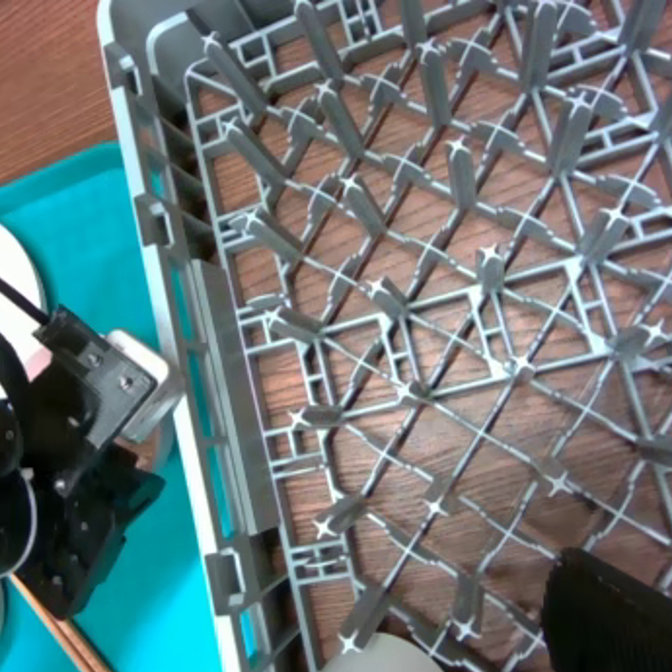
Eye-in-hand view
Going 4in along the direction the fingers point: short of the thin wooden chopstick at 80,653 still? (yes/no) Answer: Yes.
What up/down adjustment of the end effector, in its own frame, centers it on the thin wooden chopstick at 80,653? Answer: Down 11.6in.
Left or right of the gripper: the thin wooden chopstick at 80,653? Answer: left
